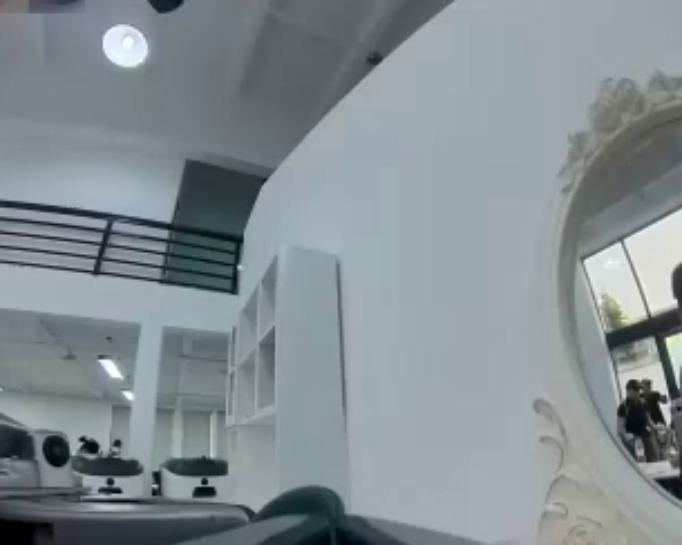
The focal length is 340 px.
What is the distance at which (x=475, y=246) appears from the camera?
73.4cm

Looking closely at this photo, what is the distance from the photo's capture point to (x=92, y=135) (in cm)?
385.2

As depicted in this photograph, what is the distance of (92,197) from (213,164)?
163.3cm

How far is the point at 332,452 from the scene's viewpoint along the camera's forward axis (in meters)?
0.993

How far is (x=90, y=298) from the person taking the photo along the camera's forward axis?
292.6 centimetres

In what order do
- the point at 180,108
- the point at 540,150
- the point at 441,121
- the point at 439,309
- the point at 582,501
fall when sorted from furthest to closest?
1. the point at 180,108
2. the point at 441,121
3. the point at 439,309
4. the point at 540,150
5. the point at 582,501

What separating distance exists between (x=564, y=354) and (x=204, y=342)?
138.28 inches

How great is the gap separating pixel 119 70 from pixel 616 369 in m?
5.348

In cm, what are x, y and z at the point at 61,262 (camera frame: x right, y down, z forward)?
(-297.8, -22.8, 306.6)

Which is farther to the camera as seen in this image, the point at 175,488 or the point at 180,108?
the point at 180,108

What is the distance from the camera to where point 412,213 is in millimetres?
985

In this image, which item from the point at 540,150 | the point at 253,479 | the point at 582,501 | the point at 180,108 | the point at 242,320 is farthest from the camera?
the point at 180,108

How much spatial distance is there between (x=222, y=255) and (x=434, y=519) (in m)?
3.802

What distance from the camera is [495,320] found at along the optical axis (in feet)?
2.067

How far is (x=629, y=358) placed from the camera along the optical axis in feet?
1.285

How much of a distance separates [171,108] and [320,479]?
15.880 ft

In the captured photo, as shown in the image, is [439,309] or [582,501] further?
[439,309]

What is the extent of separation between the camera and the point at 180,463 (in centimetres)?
204.9

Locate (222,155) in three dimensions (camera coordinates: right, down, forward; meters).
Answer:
(-1.568, -1.605, 4.418)

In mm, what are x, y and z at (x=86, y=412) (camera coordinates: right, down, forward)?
(-3656, 1827, 3842)

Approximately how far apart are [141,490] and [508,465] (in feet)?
7.574

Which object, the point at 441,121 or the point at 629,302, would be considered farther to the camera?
the point at 441,121

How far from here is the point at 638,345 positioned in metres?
0.387
